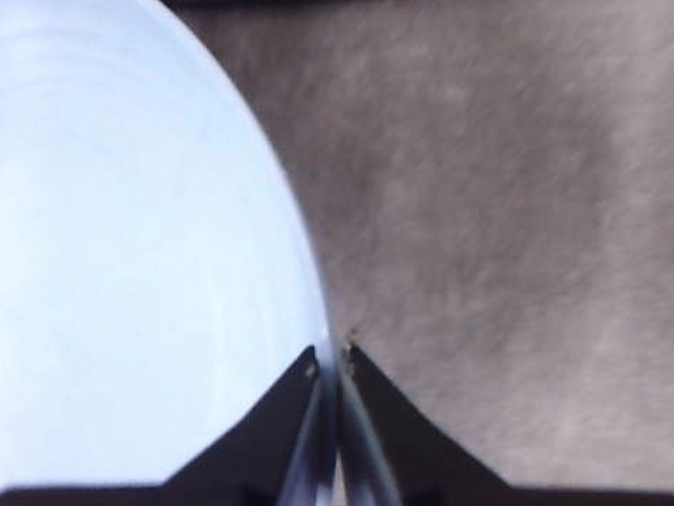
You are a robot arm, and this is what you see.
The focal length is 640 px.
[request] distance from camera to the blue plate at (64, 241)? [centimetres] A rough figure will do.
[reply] Maybe 17 centimetres.
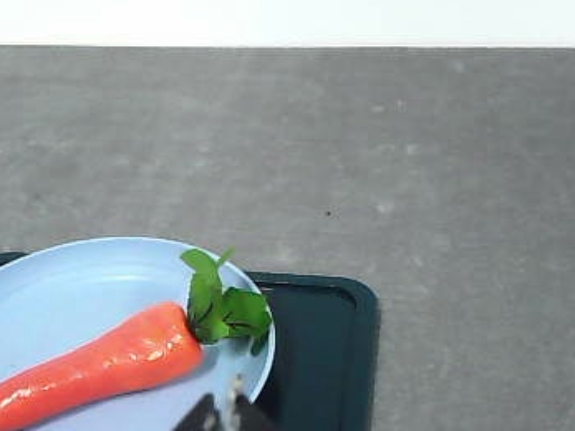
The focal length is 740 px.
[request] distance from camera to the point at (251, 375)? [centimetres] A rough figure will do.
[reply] Maybe 39 centimetres.
